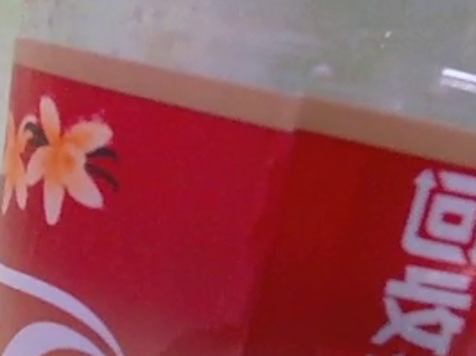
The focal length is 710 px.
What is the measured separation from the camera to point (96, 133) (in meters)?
0.053

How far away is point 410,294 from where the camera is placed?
5.0 centimetres

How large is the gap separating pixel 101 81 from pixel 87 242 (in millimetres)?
12

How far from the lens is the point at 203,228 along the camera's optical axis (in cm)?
5.0

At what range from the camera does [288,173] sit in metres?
0.050

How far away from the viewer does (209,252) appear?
50mm

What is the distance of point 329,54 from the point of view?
0.174 feet

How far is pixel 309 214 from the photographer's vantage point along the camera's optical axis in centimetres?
5.0

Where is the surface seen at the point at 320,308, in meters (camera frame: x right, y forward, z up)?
(0.006, 0.049, -0.009)

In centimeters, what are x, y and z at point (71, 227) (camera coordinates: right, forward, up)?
(-1.3, 5.3, -0.4)

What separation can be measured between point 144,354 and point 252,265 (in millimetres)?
10

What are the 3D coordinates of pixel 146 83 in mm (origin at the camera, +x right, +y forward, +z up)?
(-7, 52, 7)

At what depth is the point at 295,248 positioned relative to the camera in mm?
49

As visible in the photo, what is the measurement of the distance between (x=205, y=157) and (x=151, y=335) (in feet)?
0.044

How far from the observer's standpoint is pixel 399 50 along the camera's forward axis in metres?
0.054

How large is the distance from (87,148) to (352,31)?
0.071 ft

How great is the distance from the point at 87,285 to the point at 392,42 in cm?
2.9
